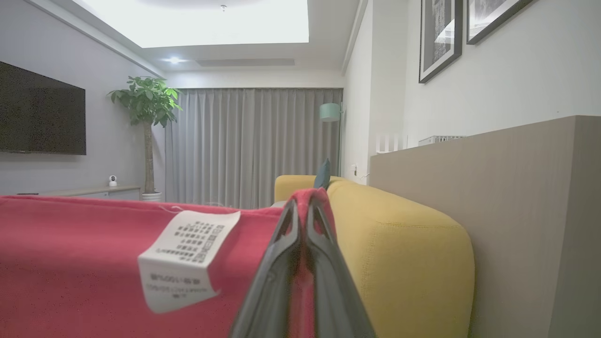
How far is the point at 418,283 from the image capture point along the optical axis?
563mm

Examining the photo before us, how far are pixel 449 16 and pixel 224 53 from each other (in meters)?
3.032

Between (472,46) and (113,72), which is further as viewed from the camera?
(113,72)

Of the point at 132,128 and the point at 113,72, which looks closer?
the point at 113,72

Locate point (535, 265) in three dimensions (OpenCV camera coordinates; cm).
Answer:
(44.9, 14.7, 42.2)

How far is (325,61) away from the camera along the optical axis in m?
3.435

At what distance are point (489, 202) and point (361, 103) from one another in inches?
73.19

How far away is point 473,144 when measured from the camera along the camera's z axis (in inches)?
24.21

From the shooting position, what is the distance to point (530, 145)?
44.1cm

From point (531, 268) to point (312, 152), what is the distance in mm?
3501

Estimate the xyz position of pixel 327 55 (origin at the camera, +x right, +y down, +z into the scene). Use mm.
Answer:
(384, -1884, 3263)

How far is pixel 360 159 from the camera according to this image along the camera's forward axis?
2168mm

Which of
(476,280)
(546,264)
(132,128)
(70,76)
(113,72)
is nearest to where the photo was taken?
(546,264)

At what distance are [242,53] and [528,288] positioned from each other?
3.799 metres

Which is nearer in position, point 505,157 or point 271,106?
point 505,157

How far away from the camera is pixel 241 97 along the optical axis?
3829 mm

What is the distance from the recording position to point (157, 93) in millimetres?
3060

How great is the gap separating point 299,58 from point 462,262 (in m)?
3.534

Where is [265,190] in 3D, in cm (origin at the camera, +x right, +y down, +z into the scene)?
(-59.5, 4.1, 393.7)

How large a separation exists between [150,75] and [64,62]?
4.379ft

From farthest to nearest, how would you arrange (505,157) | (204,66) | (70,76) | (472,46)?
1. (204,66)
2. (70,76)
3. (472,46)
4. (505,157)

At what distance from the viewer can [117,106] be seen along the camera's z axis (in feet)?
9.625

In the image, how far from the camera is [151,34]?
9.180 feet
